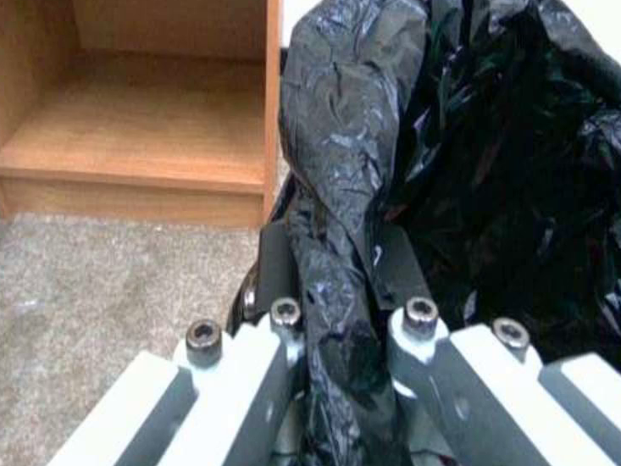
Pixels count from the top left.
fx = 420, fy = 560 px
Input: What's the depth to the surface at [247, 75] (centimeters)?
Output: About 73.3 cm from the camera.
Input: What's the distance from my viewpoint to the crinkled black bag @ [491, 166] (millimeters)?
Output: That's 180 mm.
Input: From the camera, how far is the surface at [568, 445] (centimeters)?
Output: Looks like 6.6 cm.
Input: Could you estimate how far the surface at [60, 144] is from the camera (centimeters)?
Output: Estimated at 56.8 cm.
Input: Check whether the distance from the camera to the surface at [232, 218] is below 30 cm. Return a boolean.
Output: false
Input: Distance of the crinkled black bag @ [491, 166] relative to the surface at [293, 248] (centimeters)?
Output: Best guess: 11.0 cm.
